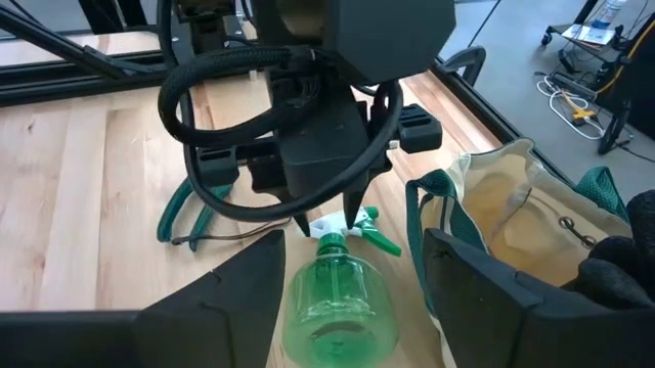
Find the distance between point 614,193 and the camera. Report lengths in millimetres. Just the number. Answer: 225
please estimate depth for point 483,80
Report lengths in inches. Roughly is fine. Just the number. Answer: 87
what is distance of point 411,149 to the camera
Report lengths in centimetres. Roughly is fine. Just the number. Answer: 24
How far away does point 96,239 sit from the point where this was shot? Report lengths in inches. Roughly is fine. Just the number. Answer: 13
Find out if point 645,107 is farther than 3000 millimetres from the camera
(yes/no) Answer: No.
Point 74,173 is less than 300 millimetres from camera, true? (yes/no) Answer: No.
